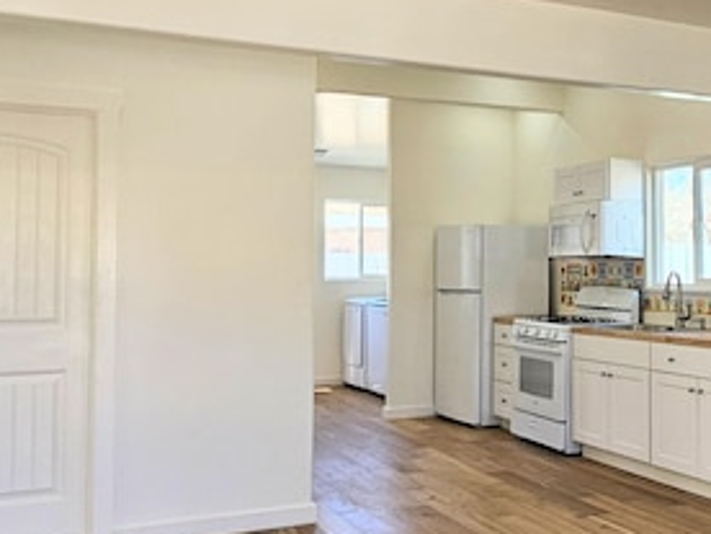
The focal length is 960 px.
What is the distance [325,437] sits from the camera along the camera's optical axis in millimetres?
7223

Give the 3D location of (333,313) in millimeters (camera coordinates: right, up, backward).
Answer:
(-193, -474, -10191)

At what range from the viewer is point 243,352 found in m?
4.84

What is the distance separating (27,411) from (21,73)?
4.93 feet

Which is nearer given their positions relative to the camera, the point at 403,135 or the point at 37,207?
the point at 37,207

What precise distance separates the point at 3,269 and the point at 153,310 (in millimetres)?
655

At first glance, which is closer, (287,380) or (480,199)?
(287,380)

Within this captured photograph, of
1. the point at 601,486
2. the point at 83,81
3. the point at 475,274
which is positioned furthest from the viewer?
the point at 475,274

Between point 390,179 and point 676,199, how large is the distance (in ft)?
7.98

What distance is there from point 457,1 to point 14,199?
2.20 m

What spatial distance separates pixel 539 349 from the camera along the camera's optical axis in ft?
22.0

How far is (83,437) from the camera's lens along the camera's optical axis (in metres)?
4.69

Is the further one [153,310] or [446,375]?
[446,375]

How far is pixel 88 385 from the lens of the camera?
4666mm

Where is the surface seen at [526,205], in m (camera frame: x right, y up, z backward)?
(1.51, 0.54, -8.27)

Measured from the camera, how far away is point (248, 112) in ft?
15.8

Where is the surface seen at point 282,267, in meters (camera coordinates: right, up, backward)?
(-0.35, 0.01, -4.90)

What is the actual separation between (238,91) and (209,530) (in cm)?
210

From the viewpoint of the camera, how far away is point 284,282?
490 centimetres

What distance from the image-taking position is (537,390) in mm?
6746

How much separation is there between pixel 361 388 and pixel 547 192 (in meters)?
2.85

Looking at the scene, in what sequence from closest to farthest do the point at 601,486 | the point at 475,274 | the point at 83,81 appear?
the point at 83,81
the point at 601,486
the point at 475,274

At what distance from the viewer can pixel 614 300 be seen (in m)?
6.80
